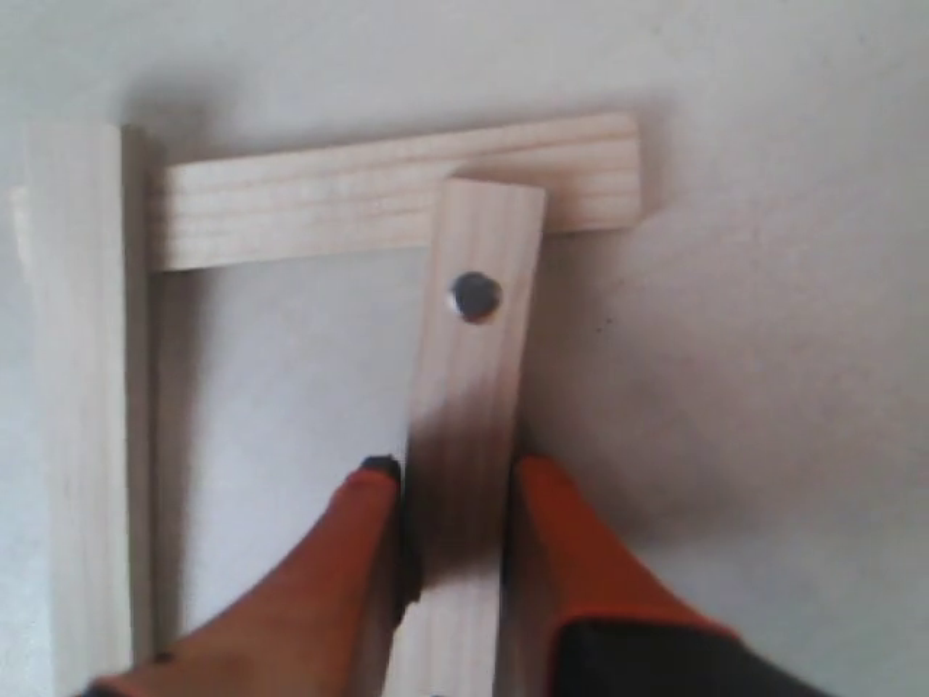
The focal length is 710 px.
The plain stick seen at (291, 205) lies ahead of the gripper tips, along the gripper axis, by 15mm.
Seen from the camera, the holed wooden stick seen at (473, 362) lies at a depth of 106mm.
Horizontally, the plain stick seen at (291, 205) is offset from the gripper to the left.
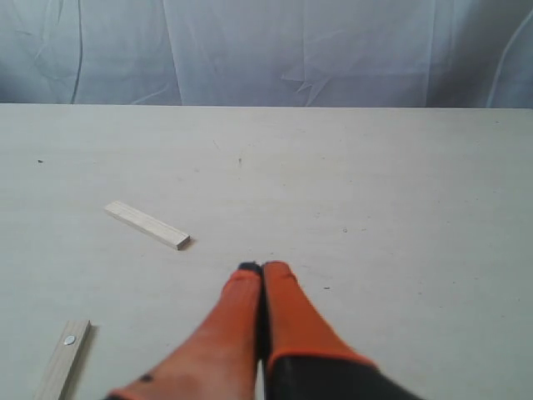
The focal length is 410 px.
The holed stick seen at (62, 366) lies ahead of the gripper tips, along the gripper axis, by 133mm.
Seen from the camera, the plain stick seen at (146, 225) lies at a depth of 412mm.
Horizontally, the plain stick seen at (146, 225) is offset from the gripper to the left.
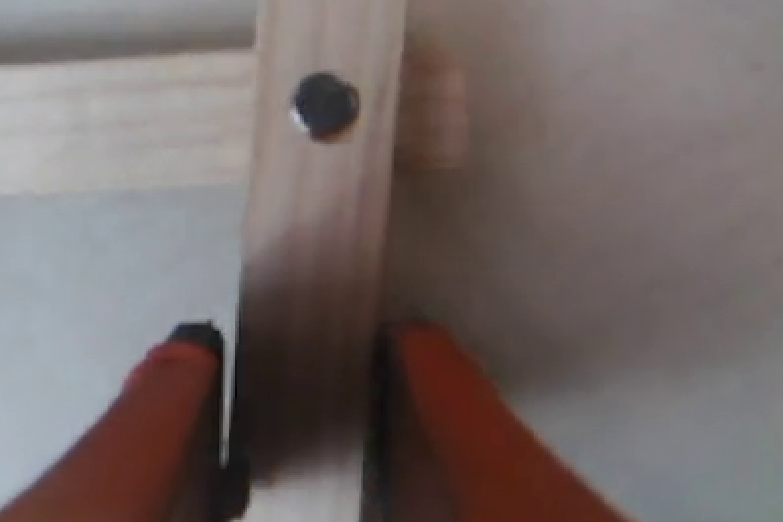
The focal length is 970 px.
Seen from the camera, the holed stick seen at (324, 197) lies at a depth of 110mm.
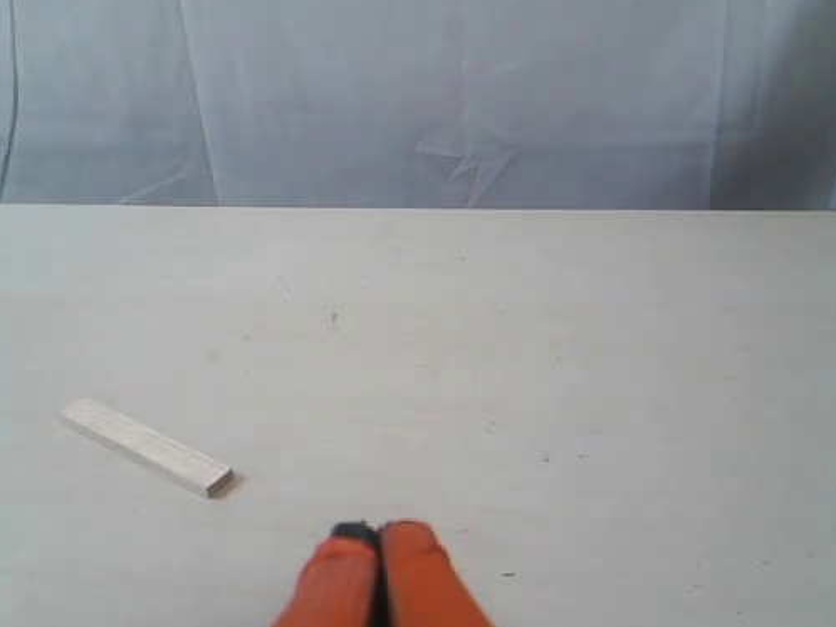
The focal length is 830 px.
Seen from the camera, the plain stick seen at (146, 449) lies at a depth of 412mm.
